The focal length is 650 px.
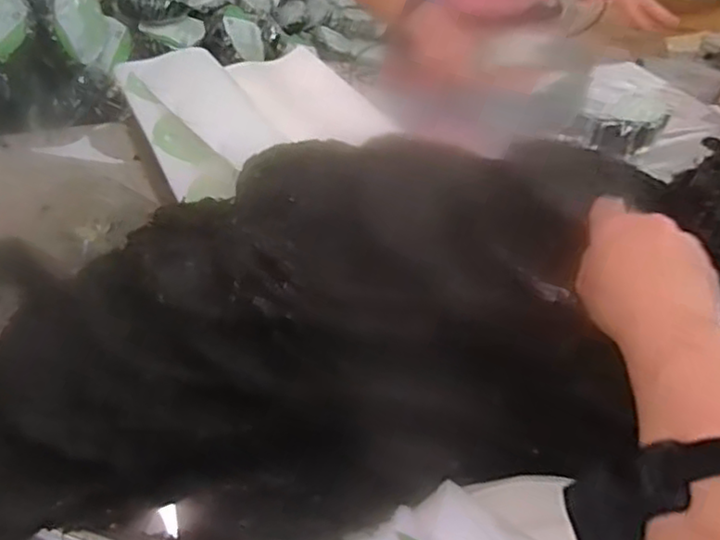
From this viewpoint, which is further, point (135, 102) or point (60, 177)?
point (135, 102)

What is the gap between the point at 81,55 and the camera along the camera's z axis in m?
1.246

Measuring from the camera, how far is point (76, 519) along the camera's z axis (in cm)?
43.7

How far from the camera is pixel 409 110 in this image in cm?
112.6

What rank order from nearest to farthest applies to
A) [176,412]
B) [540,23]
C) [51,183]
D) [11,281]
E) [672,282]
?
1. [672,282]
2. [176,412]
3. [11,281]
4. [51,183]
5. [540,23]

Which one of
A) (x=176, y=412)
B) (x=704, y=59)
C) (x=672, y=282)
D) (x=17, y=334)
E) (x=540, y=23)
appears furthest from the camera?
(x=704, y=59)

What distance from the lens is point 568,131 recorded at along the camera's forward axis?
103.0 centimetres

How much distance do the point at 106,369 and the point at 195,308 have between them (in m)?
0.088

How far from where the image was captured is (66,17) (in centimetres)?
120.4

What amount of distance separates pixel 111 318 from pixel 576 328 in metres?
0.348

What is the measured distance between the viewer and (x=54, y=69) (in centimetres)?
124.1

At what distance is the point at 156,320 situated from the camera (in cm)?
50.8

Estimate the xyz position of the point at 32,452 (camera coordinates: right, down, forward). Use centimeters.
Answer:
(-25.4, 14.4, 46.6)

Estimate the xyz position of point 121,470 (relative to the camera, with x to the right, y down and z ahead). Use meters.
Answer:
(-0.180, 0.152, 0.467)

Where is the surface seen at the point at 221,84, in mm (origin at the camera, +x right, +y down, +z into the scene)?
(-205, -273, 924)

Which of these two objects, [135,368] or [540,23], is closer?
[135,368]

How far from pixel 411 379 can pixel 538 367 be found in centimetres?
8.4

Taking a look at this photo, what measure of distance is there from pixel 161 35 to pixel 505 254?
3.870 feet

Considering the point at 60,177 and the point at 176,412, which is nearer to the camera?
the point at 176,412

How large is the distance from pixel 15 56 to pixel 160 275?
88.6cm

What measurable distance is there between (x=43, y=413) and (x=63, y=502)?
0.086 m

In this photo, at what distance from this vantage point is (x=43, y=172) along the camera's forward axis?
779 millimetres

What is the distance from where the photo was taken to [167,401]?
0.483m
